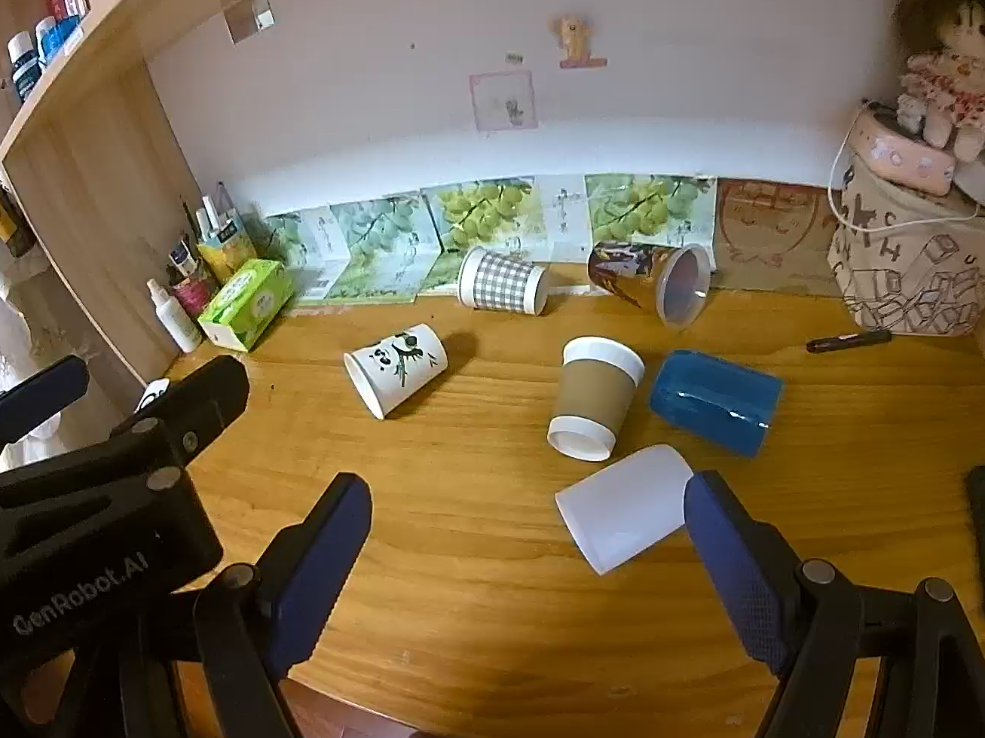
the plain white cup at (625, 507) distance to camera	11.4 inches
approx. length of the brown-sleeved cup at (592, 397)	4.0 inches
the blue cup at (715, 402) camera depth	13.1 inches
farther from viewpoint the checked cup at (504, 282) vs the wooden desk at (448, 611)	The checked cup
greater camera distance (the brown-sleeved cup at (592, 397), the dark printed cup at (647, 282))	The dark printed cup
object length the checked cup at (504, 282)	3.9 inches
